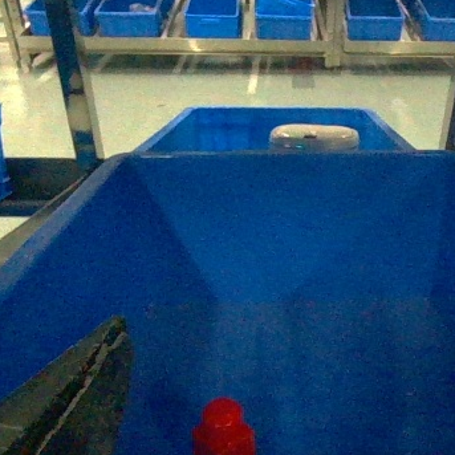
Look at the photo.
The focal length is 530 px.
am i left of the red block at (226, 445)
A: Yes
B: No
B
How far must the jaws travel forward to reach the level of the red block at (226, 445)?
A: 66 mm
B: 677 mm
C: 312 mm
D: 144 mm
D
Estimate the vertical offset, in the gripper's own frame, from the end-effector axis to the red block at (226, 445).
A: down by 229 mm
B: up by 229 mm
A
